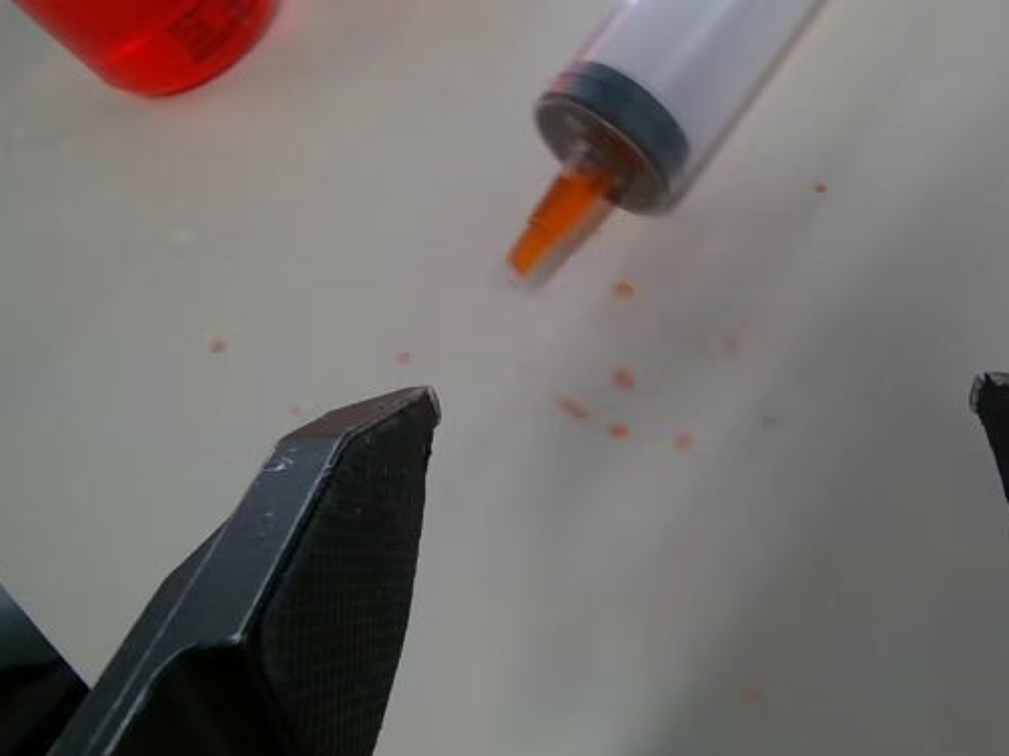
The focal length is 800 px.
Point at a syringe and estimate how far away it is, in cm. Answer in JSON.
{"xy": [636, 115], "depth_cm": 16.6}
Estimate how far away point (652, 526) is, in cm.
16.1
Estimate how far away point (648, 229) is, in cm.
19.2
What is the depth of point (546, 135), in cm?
18.2
